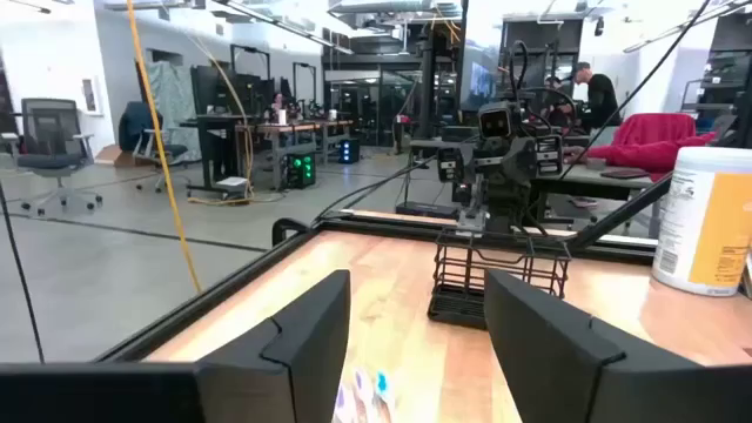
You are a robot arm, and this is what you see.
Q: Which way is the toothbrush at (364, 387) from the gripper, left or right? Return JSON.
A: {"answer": "left"}
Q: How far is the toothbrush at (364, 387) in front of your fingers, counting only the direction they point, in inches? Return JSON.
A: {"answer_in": 7.0}
